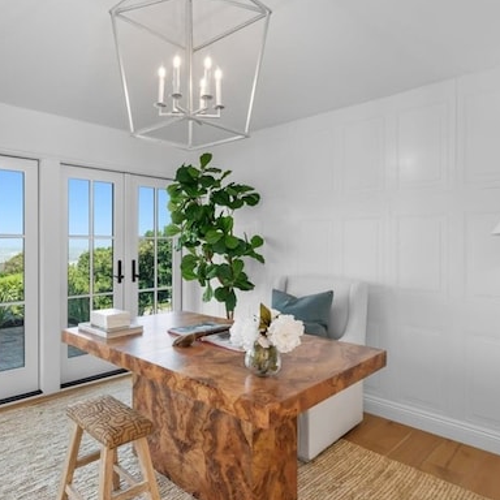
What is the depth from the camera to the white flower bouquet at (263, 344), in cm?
141.6
